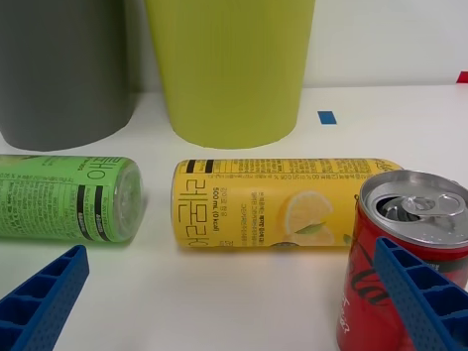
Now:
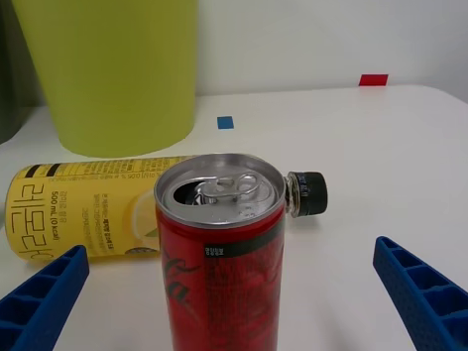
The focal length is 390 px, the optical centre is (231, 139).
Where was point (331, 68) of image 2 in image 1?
[429, 64]
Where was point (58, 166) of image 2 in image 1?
[213, 162]
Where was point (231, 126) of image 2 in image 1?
[333, 121]
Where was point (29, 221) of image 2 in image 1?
[193, 213]
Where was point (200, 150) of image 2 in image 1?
[309, 145]
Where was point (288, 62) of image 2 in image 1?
[385, 57]
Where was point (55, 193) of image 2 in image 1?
[216, 189]
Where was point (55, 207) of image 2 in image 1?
[216, 202]
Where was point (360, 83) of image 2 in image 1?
[458, 80]
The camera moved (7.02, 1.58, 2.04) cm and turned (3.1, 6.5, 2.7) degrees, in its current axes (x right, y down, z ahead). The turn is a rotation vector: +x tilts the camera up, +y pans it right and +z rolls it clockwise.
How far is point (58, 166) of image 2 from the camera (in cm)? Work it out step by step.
Match in image 1: (213, 162)
Lens distortion: small
With the camera's turn undone = (213, 162) rotated by (-3.1, -6.5, -2.7) degrees = (170, 186)
Disparity in x = 170 − 58 = 112 px
Pixels from centre = 170 − 231 = -61 px
Depth = (focal length × move right − pixels from centre × move ahead) / disparity = (390 × 7.02 − (-61) × 2.04) / 112 = (2737.8 − (-124.44)) / 112 = 2862.24 / 112 = 25.6 cm
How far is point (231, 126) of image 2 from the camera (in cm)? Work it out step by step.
Match in image 1: (333, 121)
Lens distortion: small
With the camera's turn undone = (333, 121) rotated by (-3.1, -6.5, -2.7) degrees = (286, 139)
Disparity in x = 286 − 231 = 55 px
Pixels from centre = 286 − 231 = 55 px
Depth = (focal length × move right − pixels from centre × move ahead) / disparity = (390 × 7.02 − 55 × 2.04) / 55 = (2737.8 − 112.2) / 55 = 2625.6 / 55 = 47.7 cm
